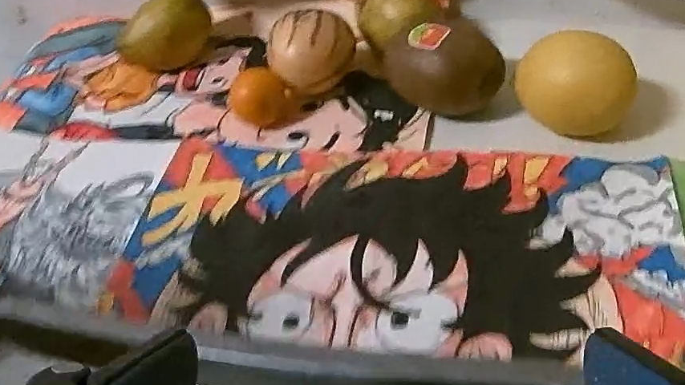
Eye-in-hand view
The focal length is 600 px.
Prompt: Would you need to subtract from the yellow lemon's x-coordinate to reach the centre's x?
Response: yes

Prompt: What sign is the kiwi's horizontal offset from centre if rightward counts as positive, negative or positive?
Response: positive

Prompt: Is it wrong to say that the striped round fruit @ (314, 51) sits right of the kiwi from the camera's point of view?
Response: yes

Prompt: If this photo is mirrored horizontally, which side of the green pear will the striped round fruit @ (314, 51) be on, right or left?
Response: left

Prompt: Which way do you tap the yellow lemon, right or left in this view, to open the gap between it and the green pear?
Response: right

